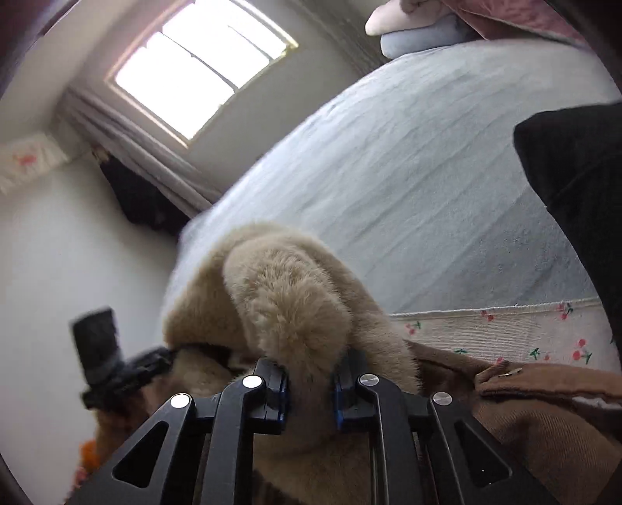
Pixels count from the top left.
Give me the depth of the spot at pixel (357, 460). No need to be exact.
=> 8 centimeters
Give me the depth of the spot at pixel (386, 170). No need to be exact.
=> 25 centimeters
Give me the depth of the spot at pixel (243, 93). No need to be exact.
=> 135 centimeters
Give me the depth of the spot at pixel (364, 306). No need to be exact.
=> 11 centimeters
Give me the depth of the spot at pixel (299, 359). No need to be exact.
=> 8 centimeters
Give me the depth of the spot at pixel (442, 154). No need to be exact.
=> 20 centimeters
